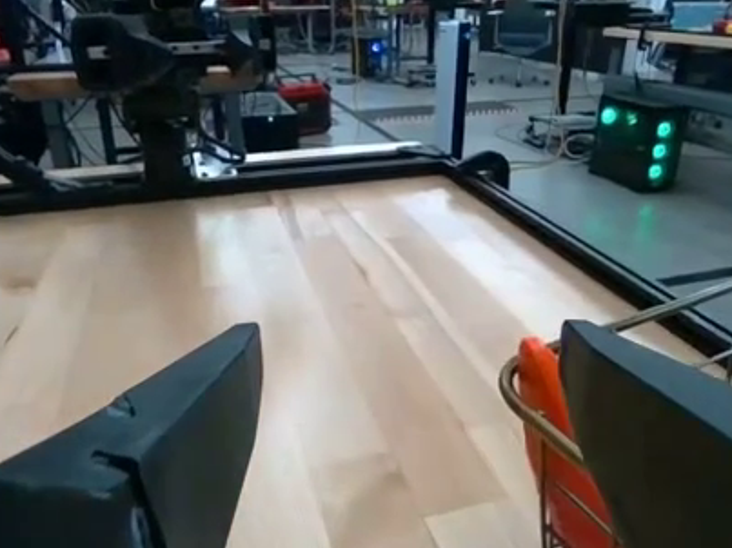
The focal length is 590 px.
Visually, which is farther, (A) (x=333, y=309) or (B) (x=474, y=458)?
(A) (x=333, y=309)

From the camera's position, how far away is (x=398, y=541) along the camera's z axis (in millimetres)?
278

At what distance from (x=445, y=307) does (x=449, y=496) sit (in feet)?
0.65

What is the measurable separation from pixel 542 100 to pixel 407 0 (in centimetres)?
156.1

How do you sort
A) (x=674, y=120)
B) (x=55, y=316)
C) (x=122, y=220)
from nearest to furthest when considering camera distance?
(x=55, y=316), (x=122, y=220), (x=674, y=120)

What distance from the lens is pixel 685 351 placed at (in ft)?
1.40

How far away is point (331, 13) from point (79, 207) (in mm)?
4970

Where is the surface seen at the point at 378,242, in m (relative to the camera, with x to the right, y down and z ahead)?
(0.013, -0.033, 0.606)

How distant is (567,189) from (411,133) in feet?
4.08

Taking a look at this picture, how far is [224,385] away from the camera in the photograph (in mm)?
83

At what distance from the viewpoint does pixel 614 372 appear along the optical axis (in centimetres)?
8.9

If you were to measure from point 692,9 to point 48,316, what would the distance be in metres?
3.91

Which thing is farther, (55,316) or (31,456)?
(55,316)

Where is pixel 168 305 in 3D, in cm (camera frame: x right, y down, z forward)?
(-16.3, 2.6, 48.2)

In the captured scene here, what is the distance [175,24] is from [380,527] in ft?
1.56

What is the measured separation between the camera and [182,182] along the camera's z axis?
72.9 centimetres

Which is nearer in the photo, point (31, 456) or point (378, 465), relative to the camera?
point (31, 456)

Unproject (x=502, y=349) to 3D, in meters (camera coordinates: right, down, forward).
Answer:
(0.097, 0.054, 0.426)

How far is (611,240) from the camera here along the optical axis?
3093 mm

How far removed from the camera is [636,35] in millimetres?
3438

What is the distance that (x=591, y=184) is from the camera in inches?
155.66

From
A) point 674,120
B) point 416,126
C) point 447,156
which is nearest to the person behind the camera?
point 447,156

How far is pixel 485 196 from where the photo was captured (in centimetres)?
72.1
